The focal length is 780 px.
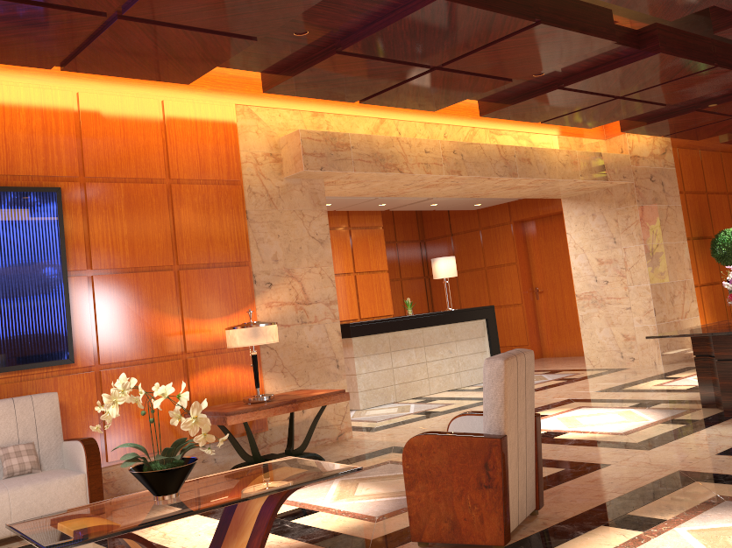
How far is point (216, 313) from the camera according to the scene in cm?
723

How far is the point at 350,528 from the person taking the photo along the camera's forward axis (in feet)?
15.5

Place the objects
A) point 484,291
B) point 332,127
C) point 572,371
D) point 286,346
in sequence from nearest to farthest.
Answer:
point 286,346, point 332,127, point 572,371, point 484,291

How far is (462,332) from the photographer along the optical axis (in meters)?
11.7

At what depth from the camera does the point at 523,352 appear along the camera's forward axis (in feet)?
14.3

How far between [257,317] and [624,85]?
4.44m

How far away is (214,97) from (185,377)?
2.71 metres

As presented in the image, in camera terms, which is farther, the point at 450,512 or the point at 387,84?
the point at 387,84

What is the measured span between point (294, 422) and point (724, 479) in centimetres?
371

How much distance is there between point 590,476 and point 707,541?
1536 mm

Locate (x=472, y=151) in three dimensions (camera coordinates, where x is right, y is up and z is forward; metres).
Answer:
(1.30, 1.49, 9.40)

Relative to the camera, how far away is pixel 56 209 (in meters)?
6.31

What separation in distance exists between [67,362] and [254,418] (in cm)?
157

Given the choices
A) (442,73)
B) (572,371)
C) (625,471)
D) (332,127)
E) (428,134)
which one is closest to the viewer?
(625,471)

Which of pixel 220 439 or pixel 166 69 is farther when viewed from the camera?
pixel 166 69

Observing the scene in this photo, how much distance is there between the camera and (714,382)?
737cm

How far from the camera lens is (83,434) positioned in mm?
6321

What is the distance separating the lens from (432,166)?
890 centimetres

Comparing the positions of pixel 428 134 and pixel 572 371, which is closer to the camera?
pixel 428 134

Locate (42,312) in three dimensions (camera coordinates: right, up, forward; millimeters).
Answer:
(-2579, -304, 6155)

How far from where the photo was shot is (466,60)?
6.53m

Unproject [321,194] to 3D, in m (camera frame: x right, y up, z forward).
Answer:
(-0.48, 0.85, 8.25)

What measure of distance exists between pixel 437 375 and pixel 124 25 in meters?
7.55
